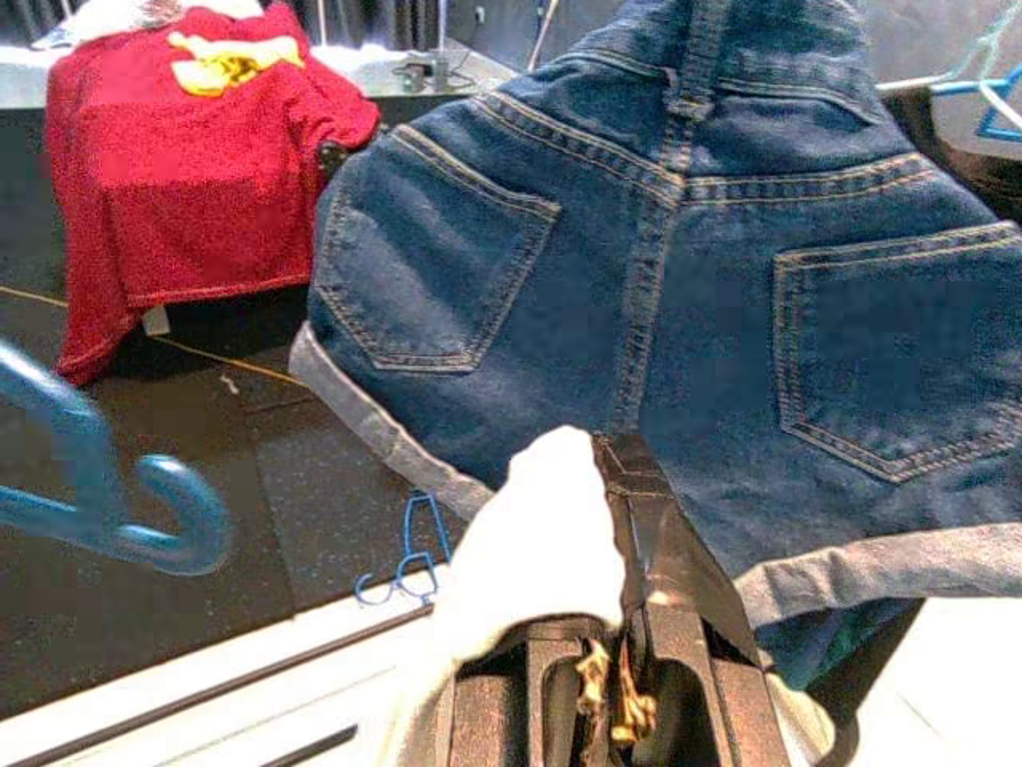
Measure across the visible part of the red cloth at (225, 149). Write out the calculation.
Real size ≈ 63.7 cm
Opposite edges: (66, 222), (356, 90)
Size in pixels = sqrt((356 - 66)^2 + (222 - 90)^2) = 319 px
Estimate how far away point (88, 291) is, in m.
1.185
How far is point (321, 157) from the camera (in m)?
1.185
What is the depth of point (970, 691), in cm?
100.3
